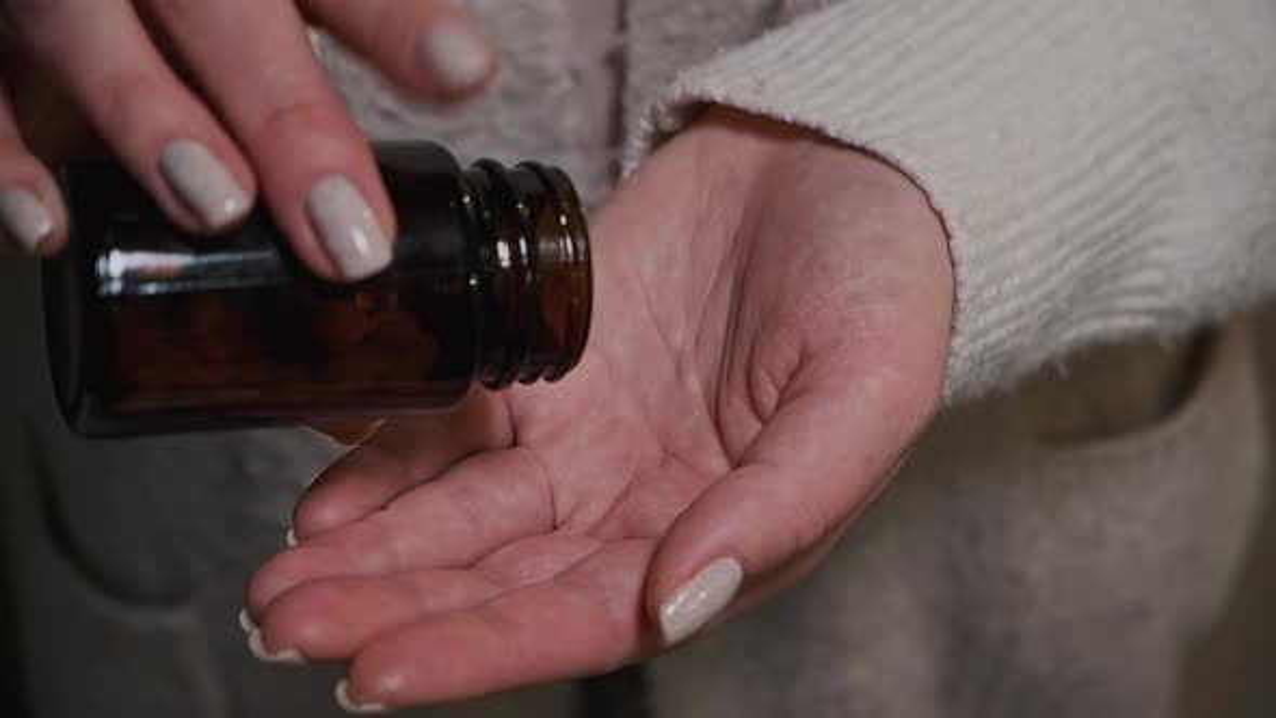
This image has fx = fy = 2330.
Question: Measure the bottle neck @ column 528, row 273 for me, longest side. I need it in cm.
Answer: 3.4 centimetres.

Question: Estimate the physical length of the dark glass bottle @ column 303, row 327 from the picture. I need it in cm.
Answer: 8.2 centimetres.

Question: For a two-finger grasp, how wide is the dark glass bottle @ column 303, row 327? I need it in cm.
Answer: 4.1 centimetres.

Question: distance from the dark glass bottle @ column 303, row 327 to the bottle neck @ column 528, row 273? I need it in cm.
Answer: 3.8 centimetres.

